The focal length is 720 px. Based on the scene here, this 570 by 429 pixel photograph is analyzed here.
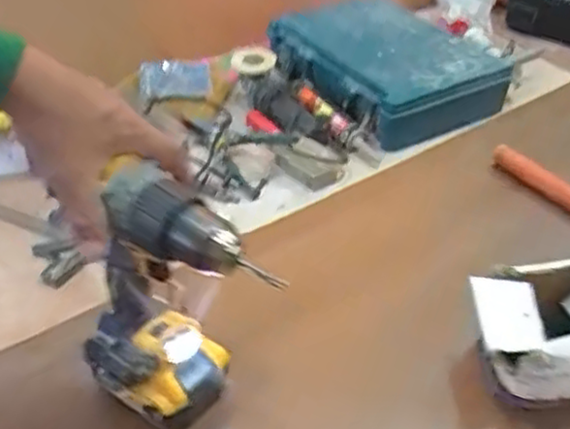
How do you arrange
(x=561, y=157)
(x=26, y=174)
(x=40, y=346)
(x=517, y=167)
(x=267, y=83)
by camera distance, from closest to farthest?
1. (x=40, y=346)
2. (x=517, y=167)
3. (x=561, y=157)
4. (x=26, y=174)
5. (x=267, y=83)

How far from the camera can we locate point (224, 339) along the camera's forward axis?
70.1 centimetres

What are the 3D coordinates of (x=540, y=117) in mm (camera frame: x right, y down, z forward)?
(404, -153, 1118)

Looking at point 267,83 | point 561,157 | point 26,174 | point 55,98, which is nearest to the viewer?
point 55,98

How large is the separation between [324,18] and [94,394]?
1.10m

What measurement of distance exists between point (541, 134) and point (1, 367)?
0.85 meters

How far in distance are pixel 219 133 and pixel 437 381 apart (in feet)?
2.86

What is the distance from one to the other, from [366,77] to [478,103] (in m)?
0.23

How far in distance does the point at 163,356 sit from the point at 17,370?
159 mm

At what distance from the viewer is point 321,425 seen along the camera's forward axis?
66.7 centimetres

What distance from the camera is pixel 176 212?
521mm

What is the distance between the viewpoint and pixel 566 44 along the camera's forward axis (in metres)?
1.76

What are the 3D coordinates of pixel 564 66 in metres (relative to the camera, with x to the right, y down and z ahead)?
(0.702, -0.371, 1.767)

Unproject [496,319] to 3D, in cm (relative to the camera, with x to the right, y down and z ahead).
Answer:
(18.7, 9.3, 63.0)

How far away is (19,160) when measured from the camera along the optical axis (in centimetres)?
133.7

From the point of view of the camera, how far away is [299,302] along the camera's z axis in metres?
0.73

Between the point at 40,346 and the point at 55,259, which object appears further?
the point at 55,259

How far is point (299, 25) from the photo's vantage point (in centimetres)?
159.0

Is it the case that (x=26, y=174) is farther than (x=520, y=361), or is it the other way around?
(x=26, y=174)

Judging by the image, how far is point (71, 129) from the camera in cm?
50.8

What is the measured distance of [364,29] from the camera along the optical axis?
1569mm

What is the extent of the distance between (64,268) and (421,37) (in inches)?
36.02

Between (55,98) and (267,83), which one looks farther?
(267,83)
